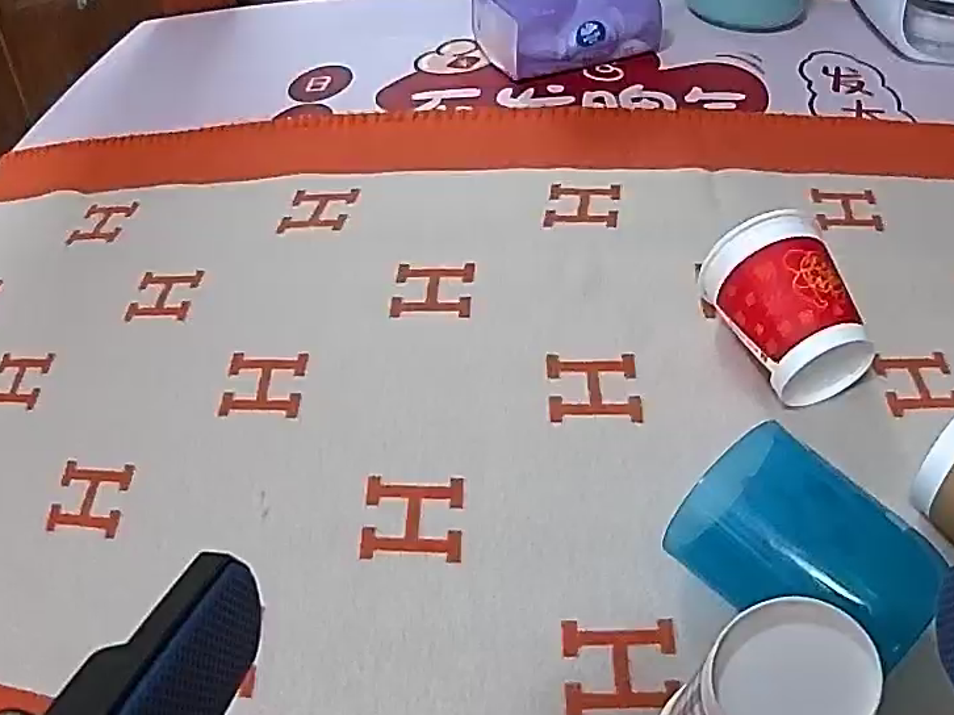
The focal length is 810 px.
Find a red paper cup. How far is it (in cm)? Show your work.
Location: (785, 305)
Edge pixels: (736, 226), (834, 398)
Size in pixels = √((834 - 736)² + (398 - 226)²) = 198 px
True size ≈ 9.7 cm
Distance = focal length · true size / size in pixels = 810 · 9.7 / 198 = 39.7 cm
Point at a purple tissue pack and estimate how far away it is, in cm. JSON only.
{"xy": [568, 13], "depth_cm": 60.5}
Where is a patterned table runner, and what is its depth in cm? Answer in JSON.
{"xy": [329, 363], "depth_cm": 41.0}
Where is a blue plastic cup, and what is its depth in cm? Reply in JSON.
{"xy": [795, 540], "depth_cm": 27.7}
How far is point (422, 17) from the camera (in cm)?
72.1
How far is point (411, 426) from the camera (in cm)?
38.3
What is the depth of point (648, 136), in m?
0.564
